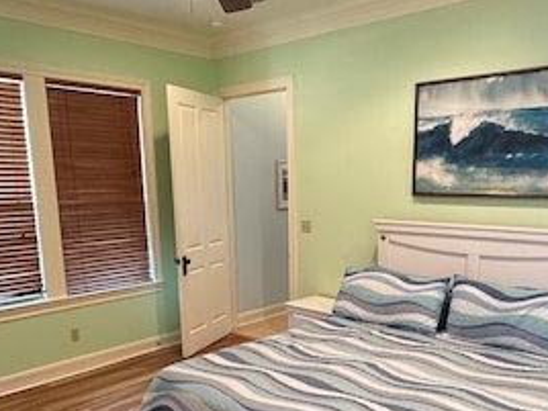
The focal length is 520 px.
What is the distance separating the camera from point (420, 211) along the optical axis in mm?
3649

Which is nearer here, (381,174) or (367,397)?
(367,397)

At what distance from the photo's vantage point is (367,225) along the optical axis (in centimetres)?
397

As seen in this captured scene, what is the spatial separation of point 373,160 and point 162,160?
1.84 m

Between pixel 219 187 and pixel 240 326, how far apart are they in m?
1.45

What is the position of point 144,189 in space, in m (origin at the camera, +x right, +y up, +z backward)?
(-1.07, 0.09, -4.58)

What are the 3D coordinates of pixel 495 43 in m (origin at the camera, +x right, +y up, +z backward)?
(1.35, 0.94, -3.29)

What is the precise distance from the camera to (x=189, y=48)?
15.9 ft

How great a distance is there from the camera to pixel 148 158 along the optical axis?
4590 mm

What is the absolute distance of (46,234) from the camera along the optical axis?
399cm

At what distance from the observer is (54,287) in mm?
4014

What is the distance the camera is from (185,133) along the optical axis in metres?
4.45

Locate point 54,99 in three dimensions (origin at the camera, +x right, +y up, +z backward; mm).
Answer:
(-1578, 723, -4103)

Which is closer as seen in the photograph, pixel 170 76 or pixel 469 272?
pixel 469 272

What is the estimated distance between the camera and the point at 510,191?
319cm

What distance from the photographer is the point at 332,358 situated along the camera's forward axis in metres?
2.60

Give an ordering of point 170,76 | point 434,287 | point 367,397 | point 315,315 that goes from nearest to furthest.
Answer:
1. point 367,397
2. point 434,287
3. point 315,315
4. point 170,76

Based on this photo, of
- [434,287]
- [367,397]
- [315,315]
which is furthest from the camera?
[315,315]

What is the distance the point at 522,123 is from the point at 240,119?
9.63 ft

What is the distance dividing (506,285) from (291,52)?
2.49 m

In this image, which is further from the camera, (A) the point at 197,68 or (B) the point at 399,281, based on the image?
(A) the point at 197,68

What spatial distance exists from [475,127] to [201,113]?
7.50 feet

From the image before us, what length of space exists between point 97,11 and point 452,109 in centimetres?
264
